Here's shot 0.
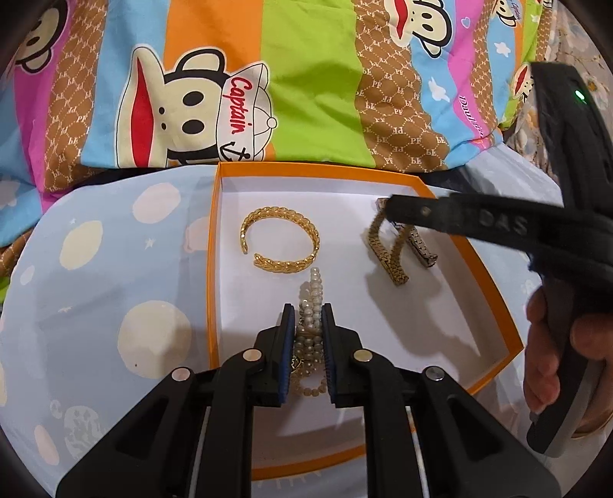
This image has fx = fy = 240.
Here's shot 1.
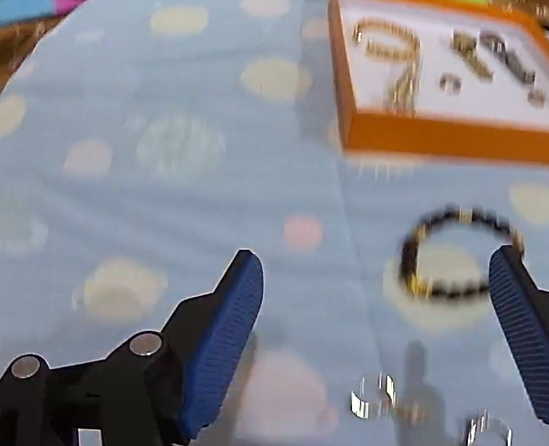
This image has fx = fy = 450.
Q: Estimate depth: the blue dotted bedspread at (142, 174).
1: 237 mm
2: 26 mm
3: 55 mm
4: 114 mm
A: 1
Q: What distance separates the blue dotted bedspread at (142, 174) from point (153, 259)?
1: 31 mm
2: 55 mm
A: 2
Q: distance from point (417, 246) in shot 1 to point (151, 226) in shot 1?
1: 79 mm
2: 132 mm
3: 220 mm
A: 2
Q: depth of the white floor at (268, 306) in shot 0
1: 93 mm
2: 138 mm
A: 2
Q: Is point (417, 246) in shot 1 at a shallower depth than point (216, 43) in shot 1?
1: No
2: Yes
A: 2
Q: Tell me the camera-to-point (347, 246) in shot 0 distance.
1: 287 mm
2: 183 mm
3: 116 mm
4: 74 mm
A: 2
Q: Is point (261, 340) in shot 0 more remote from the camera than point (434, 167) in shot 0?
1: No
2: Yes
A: 1
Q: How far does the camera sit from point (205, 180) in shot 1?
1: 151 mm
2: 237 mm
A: 2
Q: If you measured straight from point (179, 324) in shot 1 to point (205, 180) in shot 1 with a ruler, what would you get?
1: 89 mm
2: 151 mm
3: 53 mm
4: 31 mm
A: 2
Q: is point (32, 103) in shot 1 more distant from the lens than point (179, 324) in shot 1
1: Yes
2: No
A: 1
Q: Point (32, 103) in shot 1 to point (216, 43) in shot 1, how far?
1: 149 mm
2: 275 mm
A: 1
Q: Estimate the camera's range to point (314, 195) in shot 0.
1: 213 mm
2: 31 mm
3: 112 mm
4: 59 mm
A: 1
